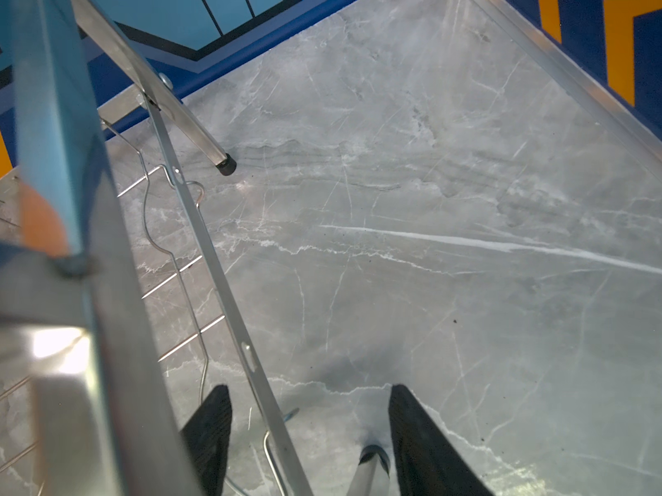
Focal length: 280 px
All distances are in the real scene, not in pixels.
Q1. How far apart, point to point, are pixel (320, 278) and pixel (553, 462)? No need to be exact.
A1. roughly 148 millimeters

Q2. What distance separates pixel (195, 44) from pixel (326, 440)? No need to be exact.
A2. roughly 353 millimeters

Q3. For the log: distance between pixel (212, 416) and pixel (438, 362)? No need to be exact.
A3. roughly 132 millimeters

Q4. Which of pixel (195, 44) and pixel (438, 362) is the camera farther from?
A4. pixel (195, 44)

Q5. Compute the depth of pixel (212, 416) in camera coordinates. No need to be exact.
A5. roughly 75 millimeters

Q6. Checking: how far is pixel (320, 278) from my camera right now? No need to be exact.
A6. roughly 195 millimeters

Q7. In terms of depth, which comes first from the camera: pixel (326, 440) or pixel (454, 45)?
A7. pixel (326, 440)

